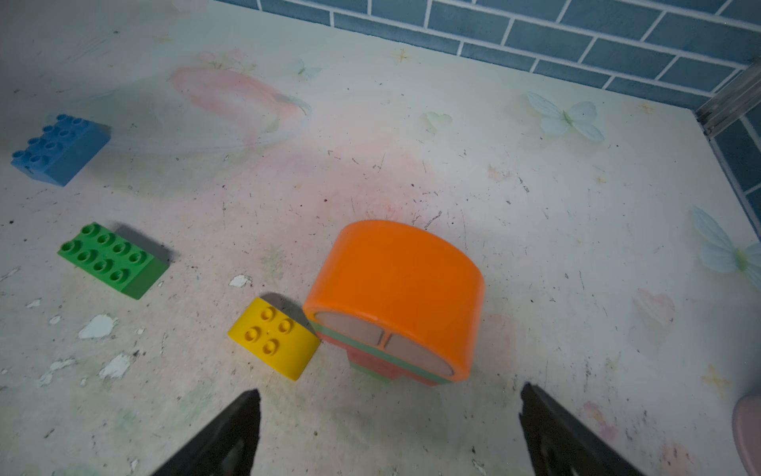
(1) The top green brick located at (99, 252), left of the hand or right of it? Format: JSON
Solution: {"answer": "left"}
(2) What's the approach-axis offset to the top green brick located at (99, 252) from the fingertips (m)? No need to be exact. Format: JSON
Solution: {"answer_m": 0.12}
